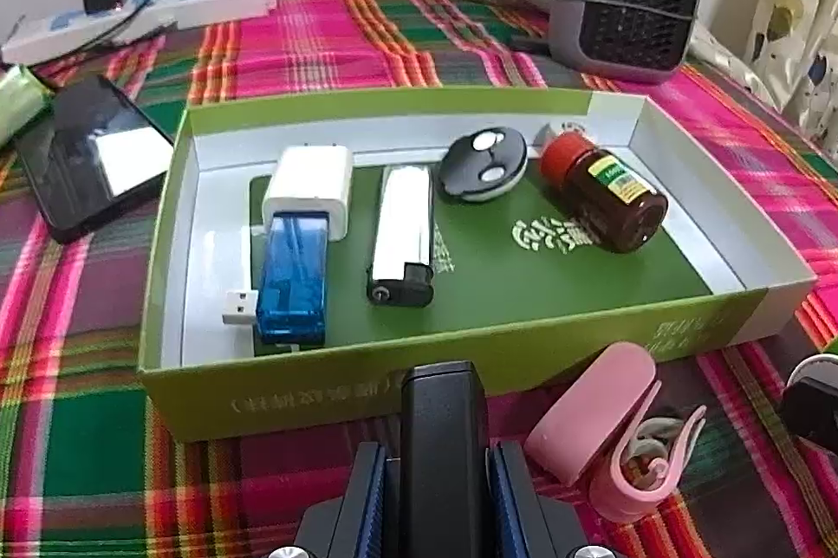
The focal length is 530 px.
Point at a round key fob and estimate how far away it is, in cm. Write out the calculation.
Position in the image: (483, 165)
Opposite edges: (436, 184), (528, 147)
Apparent size = sqrt((528 - 436)^2 + (184 - 147)^2) = 99 px
Actual size ≈ 4.3 cm
Distance = focal length * actual size / apparent size = 530 * 4.3 / 99 = 23.0 cm
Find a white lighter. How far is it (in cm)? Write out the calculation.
Position in the image: (401, 242)
Opposite edges: (375, 235), (431, 237)
Apparent size = sqrt((431 - 375)^2 + (237 - 235)^2) = 56 px
Actual size ≈ 2.1 cm
Distance = focal length * actual size / apparent size = 530 * 2.1 / 56 = 19.9 cm
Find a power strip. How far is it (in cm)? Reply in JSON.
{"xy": [146, 22], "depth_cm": 35.2}
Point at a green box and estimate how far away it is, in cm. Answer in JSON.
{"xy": [349, 392], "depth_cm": 14.1}
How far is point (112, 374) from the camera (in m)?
0.155
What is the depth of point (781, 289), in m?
0.167
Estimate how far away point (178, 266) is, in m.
0.172
